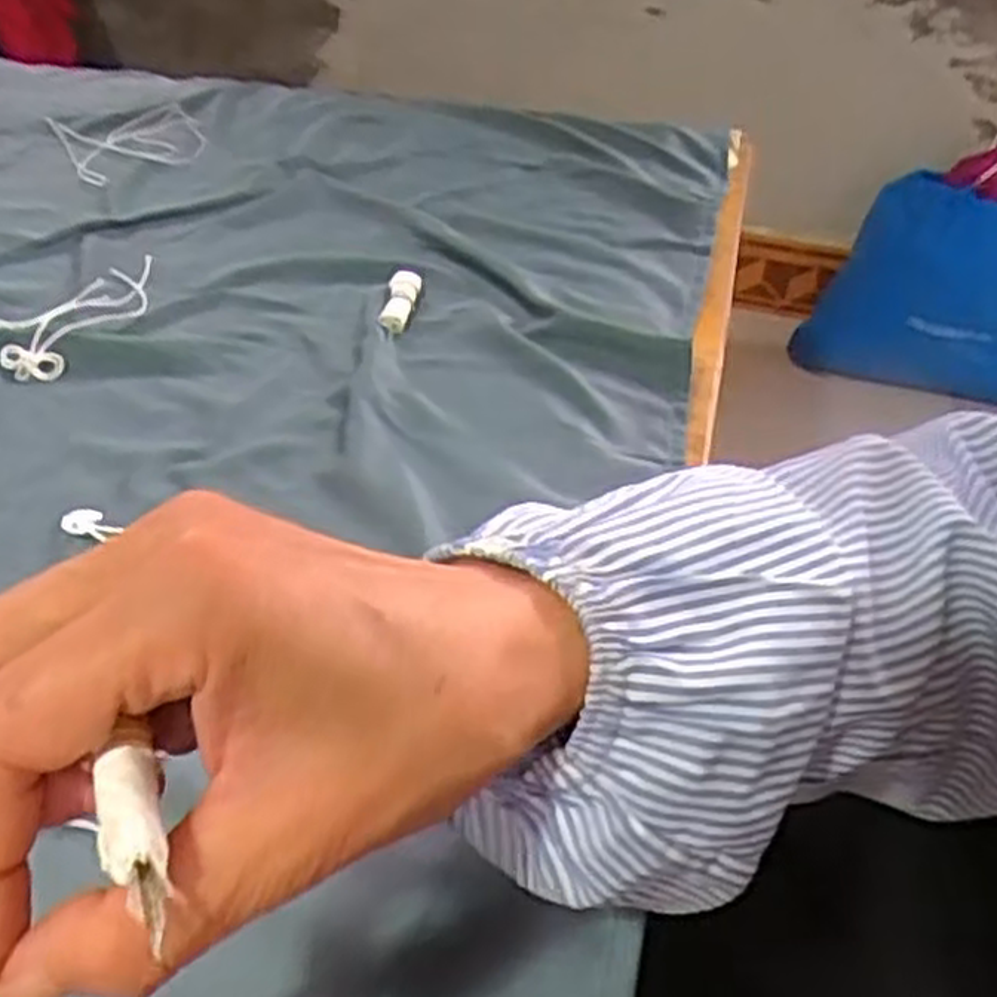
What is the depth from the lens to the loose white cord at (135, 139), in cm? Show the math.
Edge pixels: (66, 154), (204, 136)
Actual size across the line of sight ≈ 11.9 cm
Size in the image = √((204 − 66)² + (154 − 136)²) = 139 px
Focal length ≈ 1070 px
Distance = focal length × actual size / size in the image = 1070 × 11.9 / 139 = 91.6 cm
